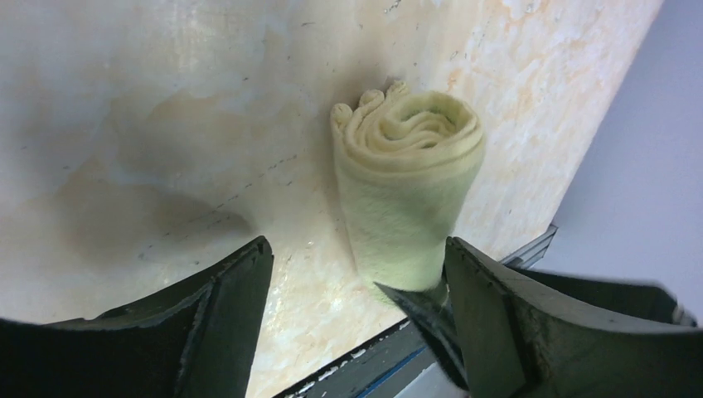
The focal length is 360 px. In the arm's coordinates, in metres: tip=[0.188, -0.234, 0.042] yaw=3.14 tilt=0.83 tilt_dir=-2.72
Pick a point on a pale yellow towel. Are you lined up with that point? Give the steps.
Pale yellow towel: at (409, 138)
Spot straight below the gripper: (305, 211)
Offset right in the image ≈ 0.028 m
Offset up in the image ≈ 0.040 m
Image right, in the arm's axes = (cos(yaw), sin(yaw)) = (cos(3.14), sin(3.14)) = (-1.000, 0.002)
Image up, in the arm's axes = (-sin(yaw), cos(yaw)) = (-0.002, -1.000)
Move = offset right × image right + offset up × image up = 0.028 × (-1.000, 0.002) + 0.040 × (-0.002, -1.000) = (-0.028, -0.040) m
Goal = tip + move = (0.188, -0.234) + (-0.028, -0.040) = (0.160, -0.274) m
Distance to move = √((-0.028)² + (-0.040)²) = 0.049 m
Lined up (within 0.02 m)? 0.049 ≥ 0.02, so no
